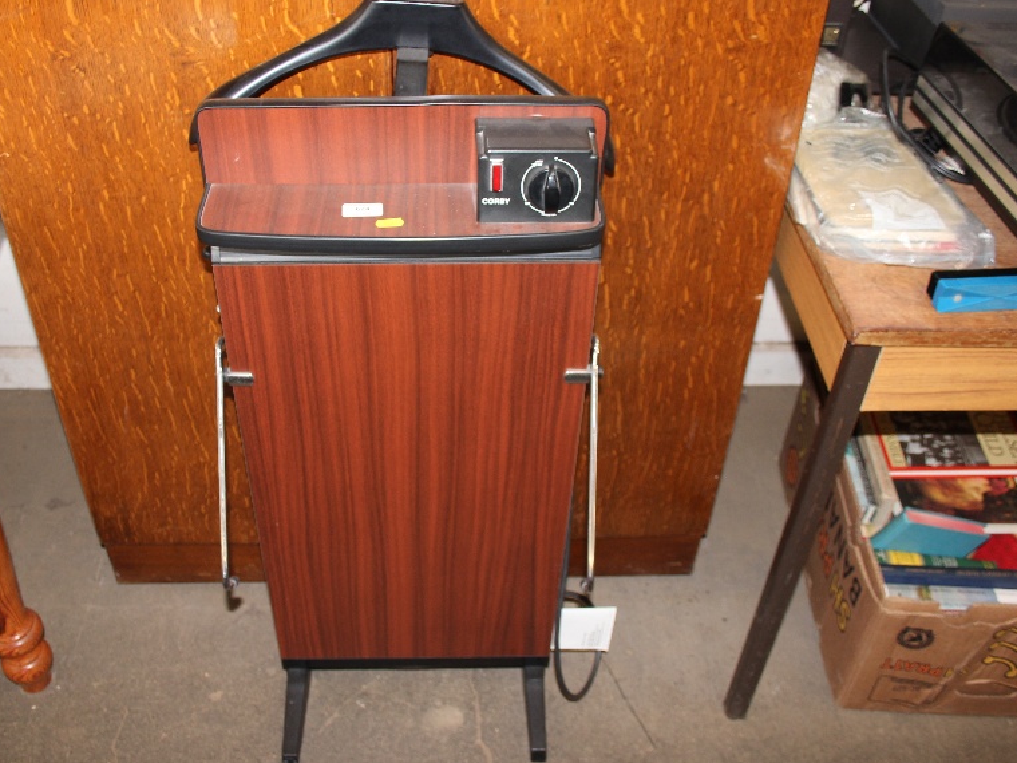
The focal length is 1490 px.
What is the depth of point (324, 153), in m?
1.49
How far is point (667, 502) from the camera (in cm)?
209.6
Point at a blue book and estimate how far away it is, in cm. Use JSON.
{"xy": [958, 577], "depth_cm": 192.7}
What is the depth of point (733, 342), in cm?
189.0
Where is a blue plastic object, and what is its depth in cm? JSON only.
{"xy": [990, 289], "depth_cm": 158.5}
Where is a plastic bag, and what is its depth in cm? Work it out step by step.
Location: (879, 200)
Edges: (799, 149), (989, 264)
Size in the image = √((989 - 799)² + (264 - 149)²) = 222 px
Real size ≈ 25.5 cm
Depth = focal length · real size / size in the image = 1490 · 25.5 / 222 = 171.1 cm
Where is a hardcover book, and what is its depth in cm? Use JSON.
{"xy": [953, 443], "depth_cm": 200.6}
